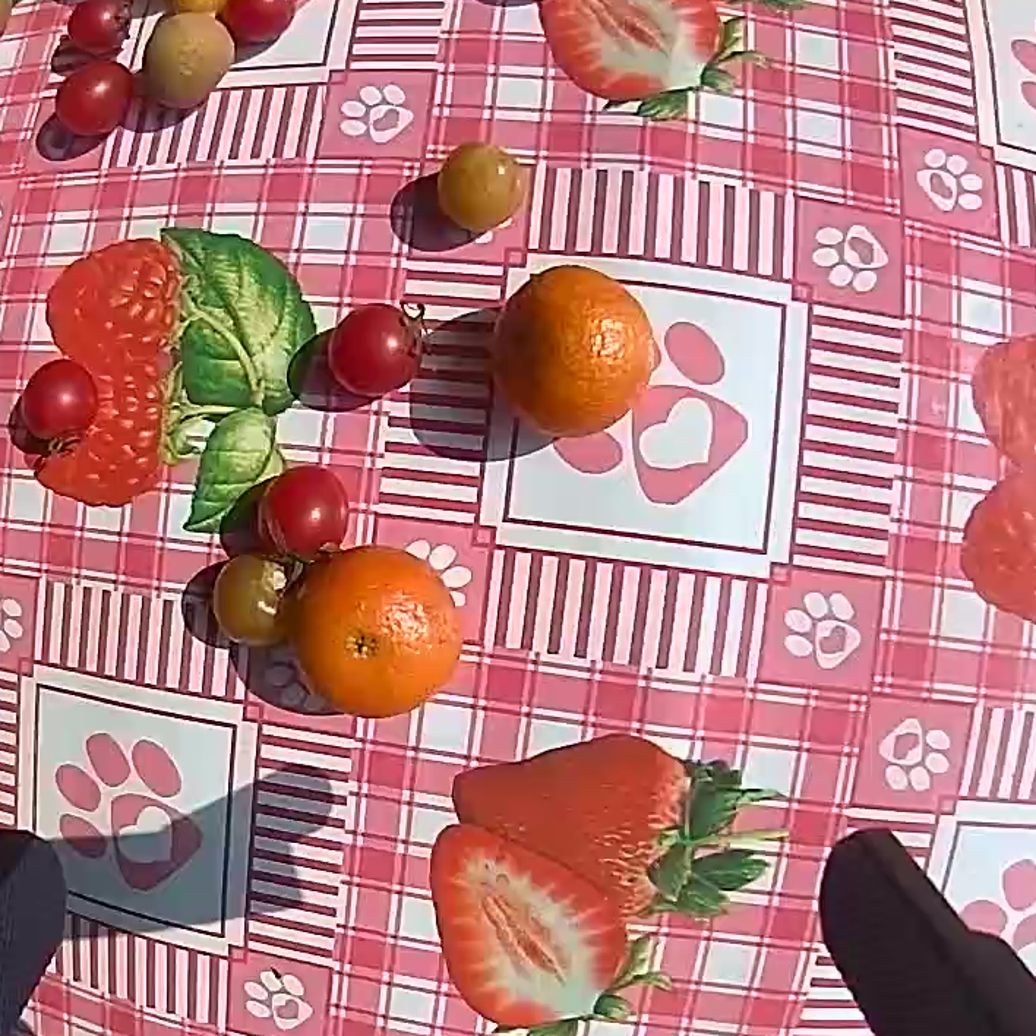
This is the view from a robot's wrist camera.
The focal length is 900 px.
Q: Sweeping your eyes across this photo in one direction, from which side, left or right, should you start so that the red tomato at pixel (91, 101) is seen before the orange at pixel (375, 622)? Return JSON.
A: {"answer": "left"}
Q: After a left-right flip of the image, is the red tomato at pixel (91, 101) to the left or right of the small yellow-brown tomato at pixel (480, 188)? Return JSON.
A: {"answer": "right"}
